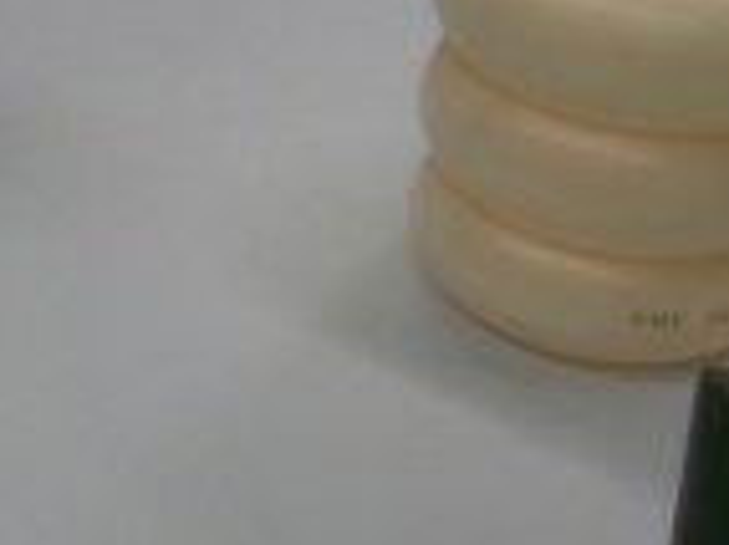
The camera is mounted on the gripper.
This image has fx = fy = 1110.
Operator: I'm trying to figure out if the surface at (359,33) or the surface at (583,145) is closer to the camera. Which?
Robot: The surface at (583,145).
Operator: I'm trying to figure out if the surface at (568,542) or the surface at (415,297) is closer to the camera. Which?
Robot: The surface at (568,542).
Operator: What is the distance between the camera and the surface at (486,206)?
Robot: 27.9 centimeters.
